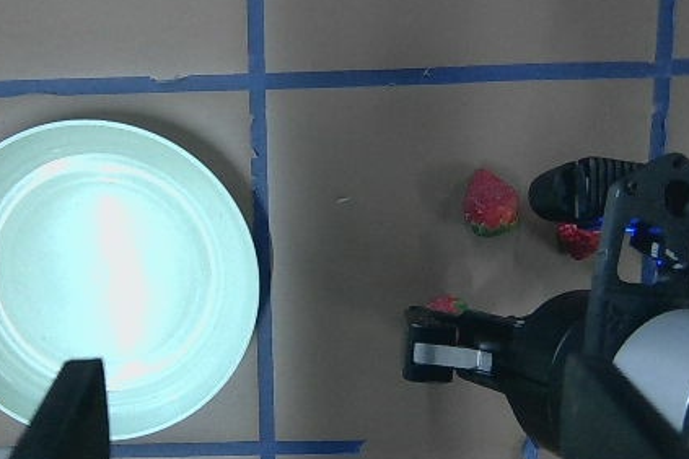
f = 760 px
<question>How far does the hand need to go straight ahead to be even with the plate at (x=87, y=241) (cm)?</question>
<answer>29.6 cm from the fingertips.</answer>
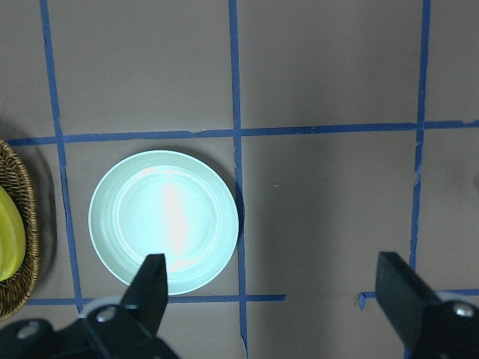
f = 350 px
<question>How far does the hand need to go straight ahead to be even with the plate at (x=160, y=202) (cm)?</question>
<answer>30.3 cm from the fingertips.</answer>
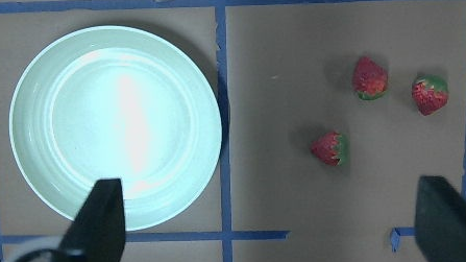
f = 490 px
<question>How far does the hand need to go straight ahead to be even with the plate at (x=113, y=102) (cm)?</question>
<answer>29.6 cm from the fingertips.</answer>
